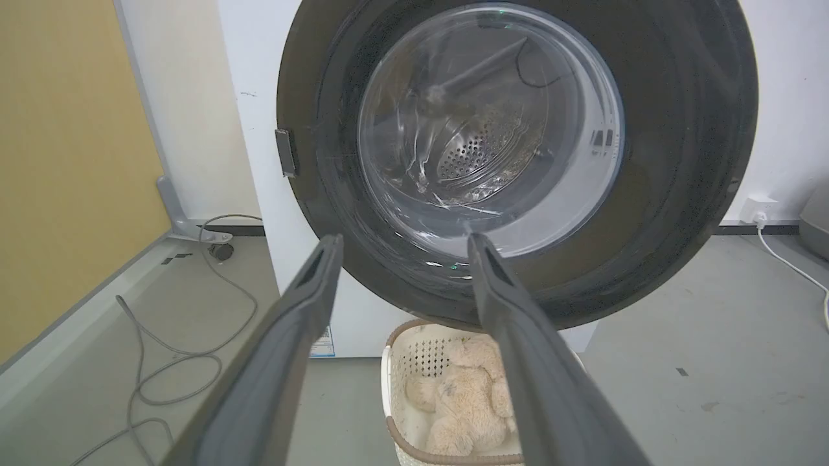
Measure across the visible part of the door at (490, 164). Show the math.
Real size ~ 48.1 cm
Edge pixels: (282, 164), (747, 164)
Size in the image = 747 - 282 = 465 px
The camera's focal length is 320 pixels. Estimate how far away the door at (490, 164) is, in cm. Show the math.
Depth = focal length * real size / size in the image = 320 * 48.1 / 465 = 33.1 cm
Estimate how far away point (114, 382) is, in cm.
61.7
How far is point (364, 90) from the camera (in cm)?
40.3
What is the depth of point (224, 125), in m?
0.920
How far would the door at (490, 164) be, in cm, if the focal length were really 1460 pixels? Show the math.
Depth = focal length * real size / size in the image = 1460 * 48.1 / 465 = 151.0 cm
